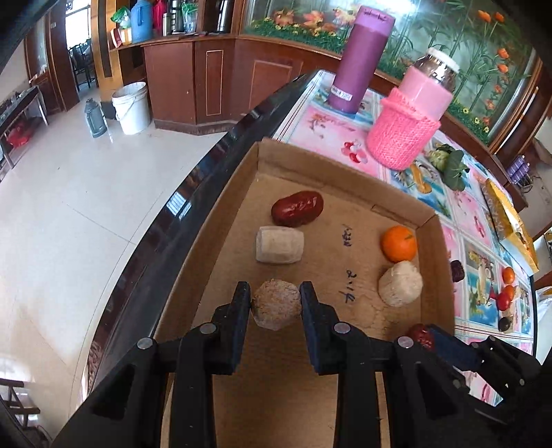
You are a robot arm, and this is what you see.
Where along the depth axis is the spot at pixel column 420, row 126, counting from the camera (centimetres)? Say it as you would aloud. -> nineteen centimetres
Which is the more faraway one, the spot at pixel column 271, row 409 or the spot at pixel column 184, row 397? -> the spot at pixel column 271, row 409
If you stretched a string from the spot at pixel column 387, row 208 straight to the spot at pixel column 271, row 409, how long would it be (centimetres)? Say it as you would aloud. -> twenty-one centimetres
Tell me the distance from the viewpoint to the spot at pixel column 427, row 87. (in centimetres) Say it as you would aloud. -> fifteen centimetres
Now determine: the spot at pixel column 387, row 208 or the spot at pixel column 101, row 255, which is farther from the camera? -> the spot at pixel column 101, row 255
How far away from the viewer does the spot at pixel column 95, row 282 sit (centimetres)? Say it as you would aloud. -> seventy-four centimetres
